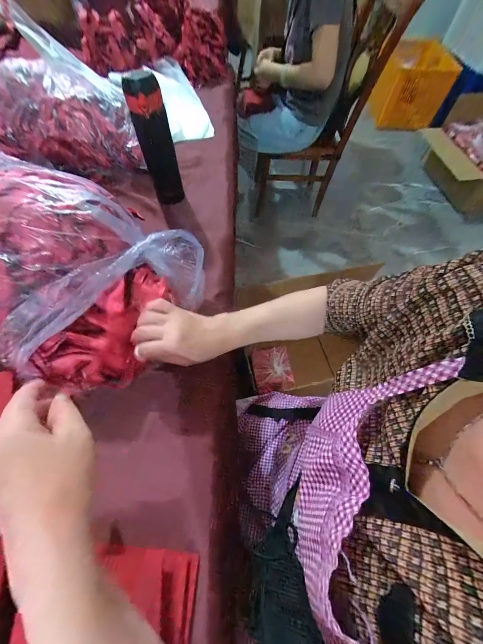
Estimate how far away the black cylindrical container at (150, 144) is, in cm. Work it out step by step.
Edges: (136, 70), (174, 204)
Actual size ≈ 27.9 cm
Size in the image = √((174 − 136)² + (204 − 70)²) = 139 px
Focal length ≈ 250 px
Distance from the camera = focal length × actual size / size in the image = 250 × 27.9 / 139 = 50.2 cm
